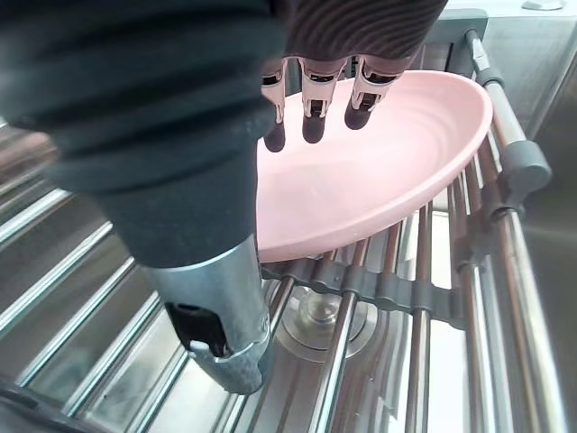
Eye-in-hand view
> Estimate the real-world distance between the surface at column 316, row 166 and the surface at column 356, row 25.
~0.147 meters
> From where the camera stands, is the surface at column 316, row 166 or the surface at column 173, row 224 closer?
The surface at column 173, row 224
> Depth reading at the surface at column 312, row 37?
~0.080 meters
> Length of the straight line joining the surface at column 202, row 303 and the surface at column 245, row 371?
~0.032 meters
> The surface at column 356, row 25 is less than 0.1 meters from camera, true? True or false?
True
